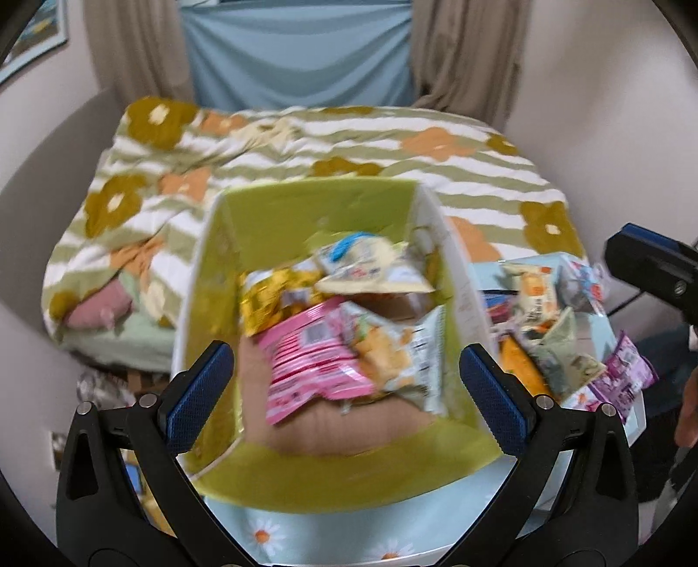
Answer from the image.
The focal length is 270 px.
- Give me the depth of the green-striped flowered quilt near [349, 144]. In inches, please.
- About 34.6 inches.
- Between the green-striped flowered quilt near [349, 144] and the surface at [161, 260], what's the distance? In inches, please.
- 27.9 inches or so.
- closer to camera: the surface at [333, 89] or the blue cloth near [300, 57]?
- I'd say the blue cloth near [300, 57].
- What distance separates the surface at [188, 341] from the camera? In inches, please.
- Depth: 7.4 inches.
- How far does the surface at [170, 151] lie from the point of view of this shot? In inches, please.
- It's about 29.2 inches away.
